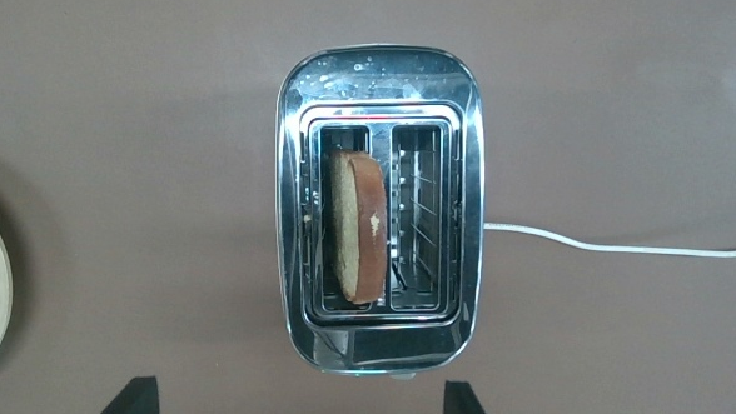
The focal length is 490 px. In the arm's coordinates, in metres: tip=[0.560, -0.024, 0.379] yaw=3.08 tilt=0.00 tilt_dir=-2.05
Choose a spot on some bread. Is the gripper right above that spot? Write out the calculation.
Bread: at (356, 175)
Going straight down, the gripper lands at: (321, 266)
Offset right in the image: about 0.025 m
Offset up in the image: about 0.068 m
Image right, in the arm's axes = (cos(yaw), sin(yaw)) = (cos(3.08), sin(3.08)) = (-0.998, 0.062)
Image up, in the arm's axes = (-sin(yaw), cos(yaw)) = (-0.062, -0.998)
Move = offset right * image right + offset up * image up = 0.025 * (-0.998, 0.062) + 0.068 * (-0.062, -0.998) = (-0.029, -0.066) m
Target = tip + move = (0.560, -0.024) + (-0.029, -0.066) = (0.531, -0.090) m
Length of the move = sqrt((-0.029)^2 + (-0.066)^2) = 0.072 m
Lined up (within 0.02 m)? 0.072 >= 0.02, so no
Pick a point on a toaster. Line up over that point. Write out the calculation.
Toaster: at (401, 104)
Going straight down, the gripper lands at: (321, 266)
Offset right in the image: about 0.059 m
Offset up in the image: about 0.117 m
Image right, in the arm's axes = (cos(yaw), sin(yaw)) = (cos(3.08), sin(3.08)) = (-0.998, 0.062)
Image up, in the arm's axes = (-sin(yaw), cos(yaw)) = (-0.062, -0.998)
Move = offset right * image right + offset up * image up = 0.059 * (-0.998, 0.062) + 0.117 * (-0.062, -0.998) = (-0.066, -0.113) m
Target = tip + move = (0.560, -0.024) + (-0.066, -0.113) = (0.494, -0.137) m
Length of the move = sqrt((-0.066)^2 + (-0.113)^2) = 0.131 m
Lined up before the move (within 0.02 m)? 0.131 >= 0.02, so no
